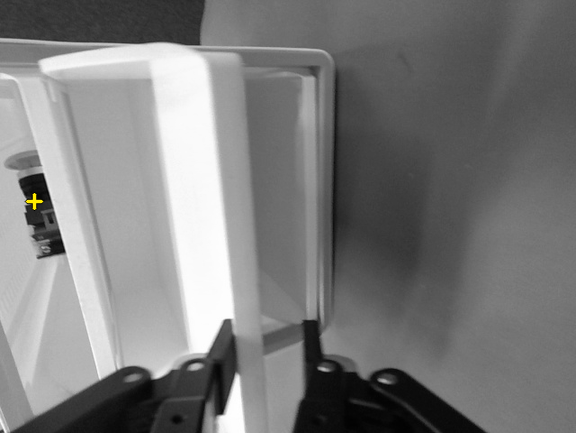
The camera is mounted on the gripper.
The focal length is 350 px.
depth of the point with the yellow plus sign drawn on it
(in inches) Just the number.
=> 10.4
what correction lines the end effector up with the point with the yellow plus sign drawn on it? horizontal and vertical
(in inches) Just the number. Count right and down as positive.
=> (-7.3, -2.7)
